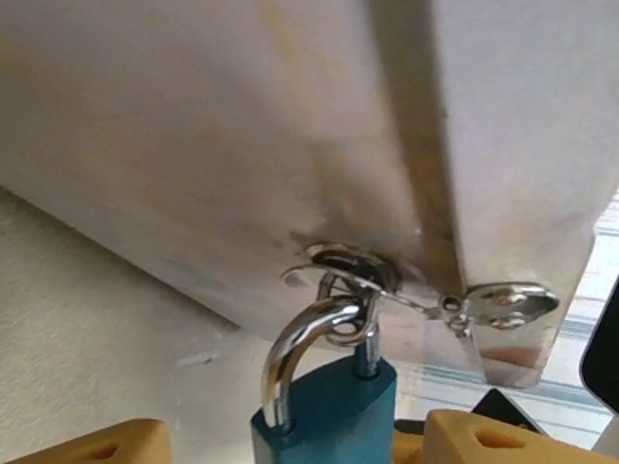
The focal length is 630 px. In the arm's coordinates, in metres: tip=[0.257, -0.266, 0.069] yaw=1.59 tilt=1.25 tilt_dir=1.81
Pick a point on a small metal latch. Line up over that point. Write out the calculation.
Small metal latch: pixel (349, 269)
Going straight down, the gripper lands at: (9, 380)
Error right in the image ~ 0.009 m
Error up in the image ~ 0.025 m
Image right, in the arm's axes = (cos(yaw), sin(yaw)) = (cos(1.59), sin(1.59)) = (-0.019, 1.000)
Image up, in the arm's axes = (-sin(yaw), cos(yaw)) = (-1.000, -0.019)
Move = error right * image right + error up * image up = 0.009 * (-0.019, 1.000) + 0.025 * (-1.000, -0.019) = (-0.025, 0.009) m
Target = tip + move = (0.257, -0.266) + (-0.025, 0.009) = (0.232, -0.257) m
Distance to move = sqrt((-0.025)**2 + 0.009**2) = 0.027 m
Lined up before moving (within 0.02 m)? 0.027 >= 0.02, so no
